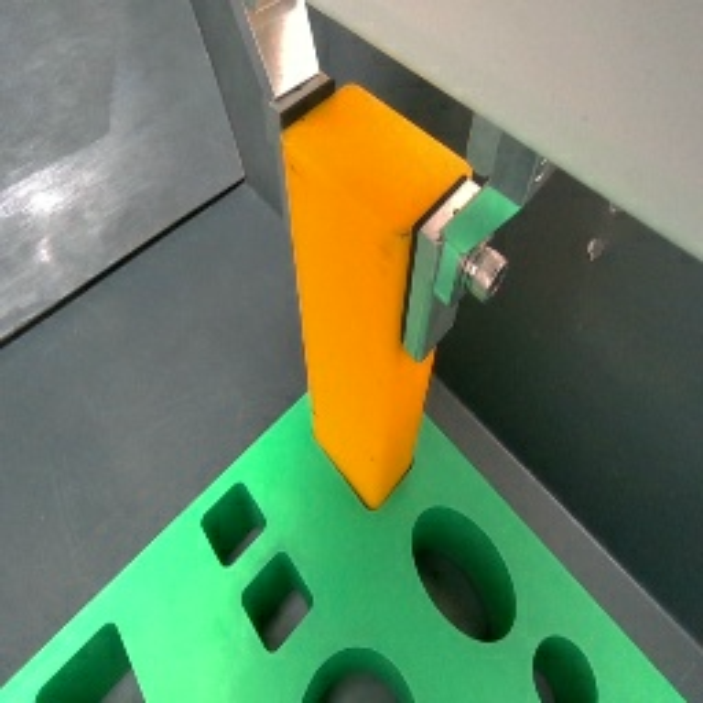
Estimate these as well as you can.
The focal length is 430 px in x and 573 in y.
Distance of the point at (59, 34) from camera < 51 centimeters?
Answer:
yes
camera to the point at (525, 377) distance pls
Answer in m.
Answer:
about 0.270 meters
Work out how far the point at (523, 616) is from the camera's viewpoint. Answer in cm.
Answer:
about 19.8 centimeters
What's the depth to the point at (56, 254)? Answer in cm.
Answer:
about 36.5 centimeters
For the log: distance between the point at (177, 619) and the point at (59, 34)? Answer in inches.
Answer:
about 15.3 inches
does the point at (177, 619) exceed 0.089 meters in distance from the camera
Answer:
yes
